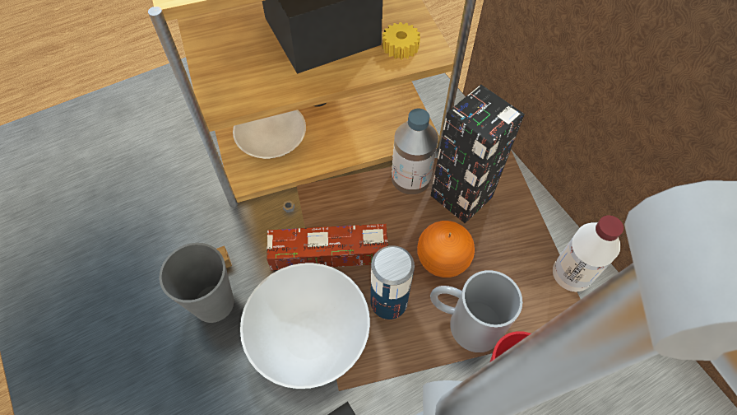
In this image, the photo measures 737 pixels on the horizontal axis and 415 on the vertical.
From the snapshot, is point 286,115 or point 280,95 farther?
point 286,115

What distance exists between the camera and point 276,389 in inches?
28.12

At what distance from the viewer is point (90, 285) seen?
78.8 centimetres

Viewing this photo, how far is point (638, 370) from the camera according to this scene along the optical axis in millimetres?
730

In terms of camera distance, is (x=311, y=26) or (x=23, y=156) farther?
(x=23, y=156)

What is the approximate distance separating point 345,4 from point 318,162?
0.278m

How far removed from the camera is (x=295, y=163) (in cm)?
88.3

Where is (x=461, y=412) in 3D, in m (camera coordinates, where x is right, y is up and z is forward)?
(0.076, -0.168, 0.442)

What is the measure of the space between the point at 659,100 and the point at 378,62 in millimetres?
600

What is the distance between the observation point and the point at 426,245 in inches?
29.60

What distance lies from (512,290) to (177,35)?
1.830 metres

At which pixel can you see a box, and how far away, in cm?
[474, 151], 70.3 cm

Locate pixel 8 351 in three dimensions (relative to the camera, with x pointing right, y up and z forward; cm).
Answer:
(-49.3, -19.7, 73.8)

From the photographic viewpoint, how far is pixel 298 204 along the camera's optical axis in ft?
2.821

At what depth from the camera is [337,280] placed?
2.449 ft

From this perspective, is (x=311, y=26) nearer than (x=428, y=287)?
Yes

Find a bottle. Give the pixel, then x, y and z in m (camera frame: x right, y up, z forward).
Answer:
(414, 153), at (0.066, 0.078, 0.776)

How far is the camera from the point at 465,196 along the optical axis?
78.9cm

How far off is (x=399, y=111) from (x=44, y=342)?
2.117ft

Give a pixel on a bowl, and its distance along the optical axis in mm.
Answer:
[271, 135], 907 mm
